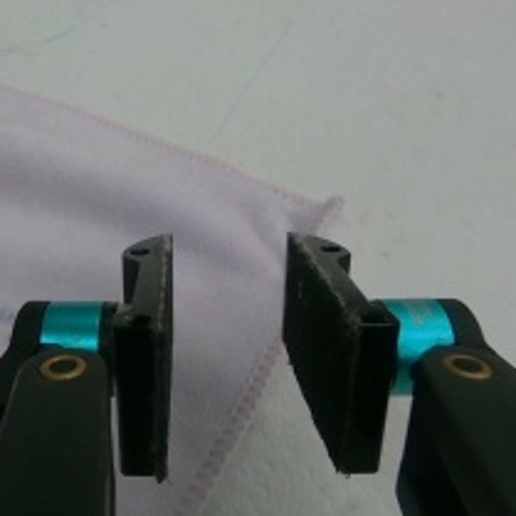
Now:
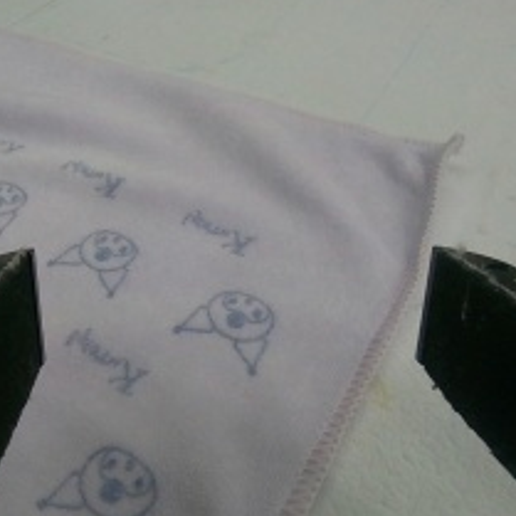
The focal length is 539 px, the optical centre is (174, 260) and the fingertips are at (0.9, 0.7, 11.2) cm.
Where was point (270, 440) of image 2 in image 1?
out of view
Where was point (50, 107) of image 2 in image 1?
out of view
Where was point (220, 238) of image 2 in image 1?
[6, 326]
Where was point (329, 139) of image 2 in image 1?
[180, 176]
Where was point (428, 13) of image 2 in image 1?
out of view
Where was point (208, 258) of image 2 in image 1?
out of view
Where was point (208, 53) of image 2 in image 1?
[31, 30]
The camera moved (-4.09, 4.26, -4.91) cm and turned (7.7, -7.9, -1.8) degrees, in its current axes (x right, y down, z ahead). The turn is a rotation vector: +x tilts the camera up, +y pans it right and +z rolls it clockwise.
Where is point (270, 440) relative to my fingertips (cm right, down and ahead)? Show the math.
Same point in image 1: out of view, so can't triangulate
Estimated depth ≈ 14.2 cm
Right of the camera = (x - centre x) × depth / focal length = (270 - 174) × 14.2 / 539 = 2.5 cm
Down from the camera = (y - centre y) × depth / focal length = (440 - 260) × 14.2 / 539 = 4.7 cm
From the fingertips = (right, down, depth) - fingertips = (2.5, 4.7, 14.2) - (0.9, 0.7, 11.2) = (1.6, 4.0, 3.0) cm
If I closed now, would that point be between the fingertips? no
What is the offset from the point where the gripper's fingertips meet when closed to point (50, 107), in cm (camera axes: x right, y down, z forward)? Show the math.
Same point in image 1: out of view, so can't triangulate
Estimated depth ≈ 24.9 cm
Right of the camera = (x - centre x) × depth / focal length = (50 - 174) × 24.9 / 539 = -5.7 cm
Down from the camera = (y - centre y) × depth / focal length = (107 - 260) × 24.9 / 539 = -7.1 cm
From the fingertips = (right, down, depth) - fingertips = (-5.7, -7.1, 24.9) - (0.9, 0.7, 11.2) = (-6.6, -7.8, 13.7) cm
If I closed now, would that point be between the fingertips? no
